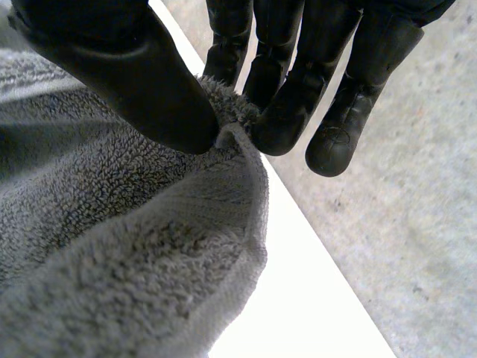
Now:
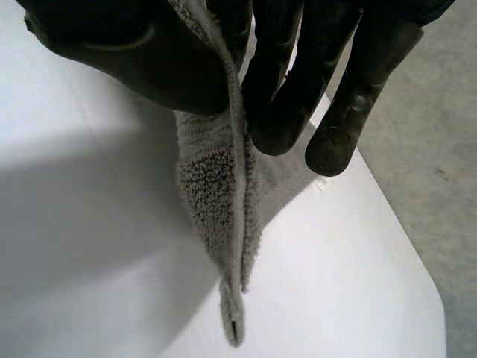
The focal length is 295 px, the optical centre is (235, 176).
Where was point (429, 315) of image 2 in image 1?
out of view
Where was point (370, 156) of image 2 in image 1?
[347, 270]
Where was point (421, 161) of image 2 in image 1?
[398, 278]
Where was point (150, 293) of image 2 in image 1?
out of view
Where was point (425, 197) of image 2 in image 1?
[409, 316]
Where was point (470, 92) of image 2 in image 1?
[432, 212]
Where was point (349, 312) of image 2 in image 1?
out of view
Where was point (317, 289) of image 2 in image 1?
out of view
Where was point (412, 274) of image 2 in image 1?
out of view
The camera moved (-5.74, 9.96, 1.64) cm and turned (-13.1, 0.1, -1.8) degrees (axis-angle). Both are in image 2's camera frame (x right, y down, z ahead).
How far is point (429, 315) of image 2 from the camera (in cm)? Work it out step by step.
Match in image 1: out of view, so can't triangulate
Estimated depth ≈ 49.2 cm
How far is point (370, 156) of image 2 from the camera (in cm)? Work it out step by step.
Match in image 1: (347, 270)
Lens distortion: small
Corrected for the turn = (347, 270) rotated by (13.1, -0.1, 1.8) degrees = (340, 203)
Parallax in y = 203 − 156 = 47 px
Pixels from centre = 203 − 176 = 27 px
Depth = (focal length × move down − pixels from centre × move ahead) ÷ parallax = (295 × 9.96 − 27 × 1.64) ÷ 47 = (2938.2 − 44.28) ÷ 47 = 2893.92 ÷ 47 = 61.6 cm
